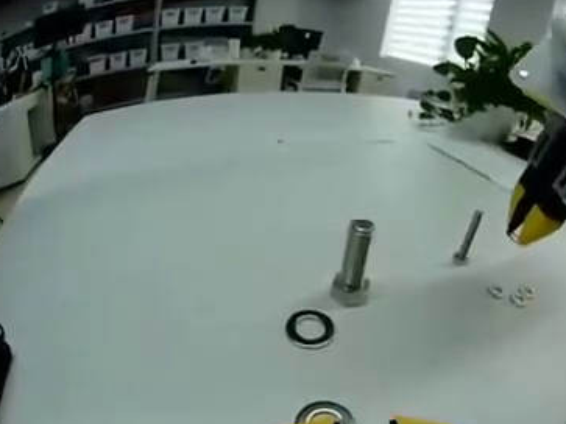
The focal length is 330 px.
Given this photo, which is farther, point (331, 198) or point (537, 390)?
point (331, 198)

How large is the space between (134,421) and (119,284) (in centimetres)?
13.6

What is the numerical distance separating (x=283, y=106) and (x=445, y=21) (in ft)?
12.83

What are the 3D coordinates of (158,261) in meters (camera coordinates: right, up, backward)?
(-0.121, -0.042, -0.300)

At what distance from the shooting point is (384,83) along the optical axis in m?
3.16

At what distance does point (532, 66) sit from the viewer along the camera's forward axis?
6.71 inches

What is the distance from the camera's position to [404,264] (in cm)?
30.2

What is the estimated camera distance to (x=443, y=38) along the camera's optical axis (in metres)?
3.54

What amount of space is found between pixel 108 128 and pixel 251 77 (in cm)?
250.8

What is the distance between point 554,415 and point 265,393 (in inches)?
8.40

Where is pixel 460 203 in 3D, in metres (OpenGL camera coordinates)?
(0.258, 0.020, -0.437)

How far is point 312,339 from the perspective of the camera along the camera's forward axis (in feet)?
0.73

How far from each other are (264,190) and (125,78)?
588.9cm

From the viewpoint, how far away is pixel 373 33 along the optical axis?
4.62 metres

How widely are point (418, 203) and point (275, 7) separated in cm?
605.0

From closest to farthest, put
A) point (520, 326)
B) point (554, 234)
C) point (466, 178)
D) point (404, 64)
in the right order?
point (520, 326)
point (554, 234)
point (466, 178)
point (404, 64)

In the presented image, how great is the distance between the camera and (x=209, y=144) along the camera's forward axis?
0.60 meters

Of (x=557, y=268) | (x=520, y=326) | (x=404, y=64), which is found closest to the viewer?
(x=520, y=326)

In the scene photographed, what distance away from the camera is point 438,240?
0.34 metres

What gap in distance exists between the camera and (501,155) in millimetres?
749

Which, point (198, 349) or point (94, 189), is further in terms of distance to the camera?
point (94, 189)

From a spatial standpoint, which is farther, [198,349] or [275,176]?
[275,176]

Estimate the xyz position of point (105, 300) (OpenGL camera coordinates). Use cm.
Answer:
(-16.0, -6.7, -25.3)
